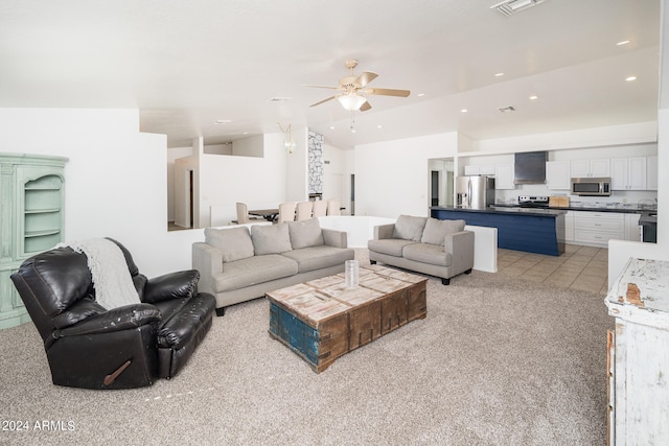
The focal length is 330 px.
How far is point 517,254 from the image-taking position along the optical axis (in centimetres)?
620

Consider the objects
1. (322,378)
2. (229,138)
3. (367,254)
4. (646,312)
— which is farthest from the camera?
(229,138)

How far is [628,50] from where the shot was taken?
3949mm

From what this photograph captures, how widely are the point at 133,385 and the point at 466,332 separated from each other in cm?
258

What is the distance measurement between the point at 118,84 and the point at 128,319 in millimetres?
2475

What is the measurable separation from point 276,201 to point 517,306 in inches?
271

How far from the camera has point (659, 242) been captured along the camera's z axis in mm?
3264

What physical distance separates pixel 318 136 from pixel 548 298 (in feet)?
22.8

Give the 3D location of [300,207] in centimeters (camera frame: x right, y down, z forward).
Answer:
(-69, -32, 661)

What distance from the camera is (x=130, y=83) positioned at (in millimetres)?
3271

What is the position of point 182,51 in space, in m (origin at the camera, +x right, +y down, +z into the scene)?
(-1.28, -1.44, 2.74)

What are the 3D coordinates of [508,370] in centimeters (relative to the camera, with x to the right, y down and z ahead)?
(122, 103, 229)

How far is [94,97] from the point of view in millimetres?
3518

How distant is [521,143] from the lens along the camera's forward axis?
813cm

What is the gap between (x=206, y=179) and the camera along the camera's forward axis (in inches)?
316

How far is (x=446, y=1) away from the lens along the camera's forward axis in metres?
2.38

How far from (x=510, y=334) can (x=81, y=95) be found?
4.80 metres

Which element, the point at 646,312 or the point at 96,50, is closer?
the point at 646,312

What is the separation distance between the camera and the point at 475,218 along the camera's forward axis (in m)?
7.13

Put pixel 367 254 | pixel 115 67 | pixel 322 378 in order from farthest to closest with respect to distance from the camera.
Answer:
1. pixel 367 254
2. pixel 115 67
3. pixel 322 378

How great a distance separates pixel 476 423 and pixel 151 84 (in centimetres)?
406

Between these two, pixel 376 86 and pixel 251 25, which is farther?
pixel 376 86

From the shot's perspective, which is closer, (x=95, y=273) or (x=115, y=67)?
(x=95, y=273)
